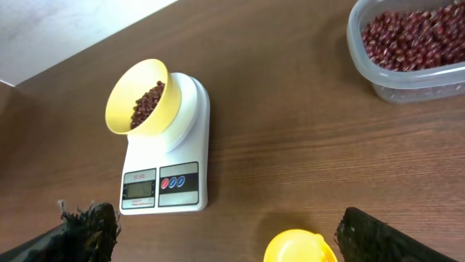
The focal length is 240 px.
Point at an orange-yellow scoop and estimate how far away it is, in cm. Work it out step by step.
Position in the image: (298, 246)
Endpoints: (268, 245), (328, 245)
Apparent span = 328 - 268 = 60 px
Real span ≈ 5.4 cm
Distance from the camera = focal length * real span / apparent span = 240 * 5.4 / 60 = 21.6 cm
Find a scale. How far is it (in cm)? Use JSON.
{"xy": [163, 179], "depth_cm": 33.3}
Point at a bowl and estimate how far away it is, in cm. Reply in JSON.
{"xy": [147, 72], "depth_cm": 36.7}
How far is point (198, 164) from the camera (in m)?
0.31
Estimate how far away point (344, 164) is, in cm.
25.2
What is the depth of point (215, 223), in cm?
29.2
